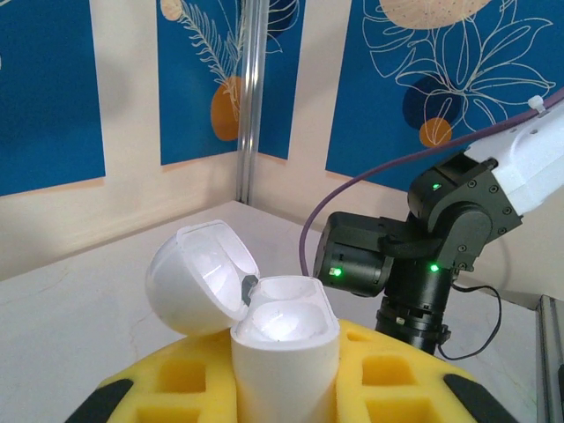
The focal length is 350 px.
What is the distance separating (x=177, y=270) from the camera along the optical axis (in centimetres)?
6.6

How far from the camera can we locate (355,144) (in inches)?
31.12

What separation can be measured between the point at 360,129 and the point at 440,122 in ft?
0.544

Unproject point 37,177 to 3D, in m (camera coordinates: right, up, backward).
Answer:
(-0.391, 0.053, -0.548)

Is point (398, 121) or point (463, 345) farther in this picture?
point (398, 121)

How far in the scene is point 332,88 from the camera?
787 millimetres

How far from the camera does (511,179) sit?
0.260 metres

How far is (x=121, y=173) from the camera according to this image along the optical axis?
2.194 feet

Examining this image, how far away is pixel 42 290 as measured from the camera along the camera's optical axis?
518mm

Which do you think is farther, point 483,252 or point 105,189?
point 483,252

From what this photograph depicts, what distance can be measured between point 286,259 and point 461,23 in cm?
54.0

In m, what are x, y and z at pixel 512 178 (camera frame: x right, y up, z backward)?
(0.174, 0.025, -0.260)

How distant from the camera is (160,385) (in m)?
0.064

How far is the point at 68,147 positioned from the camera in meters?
0.574

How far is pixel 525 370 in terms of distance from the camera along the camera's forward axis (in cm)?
46.7

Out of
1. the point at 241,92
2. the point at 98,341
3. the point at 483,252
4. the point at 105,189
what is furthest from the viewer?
the point at 241,92

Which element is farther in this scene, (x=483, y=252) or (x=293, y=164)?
(x=293, y=164)

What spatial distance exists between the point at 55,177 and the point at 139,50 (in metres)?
0.271

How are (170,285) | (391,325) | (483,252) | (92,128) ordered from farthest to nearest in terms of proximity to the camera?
(483,252) → (92,128) → (391,325) → (170,285)

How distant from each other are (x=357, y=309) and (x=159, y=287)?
52.7 centimetres

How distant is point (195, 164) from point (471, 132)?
59.2 cm

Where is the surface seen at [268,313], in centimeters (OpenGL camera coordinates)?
(-0.3, -2.0, -6.8)

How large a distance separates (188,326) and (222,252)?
0.017 meters
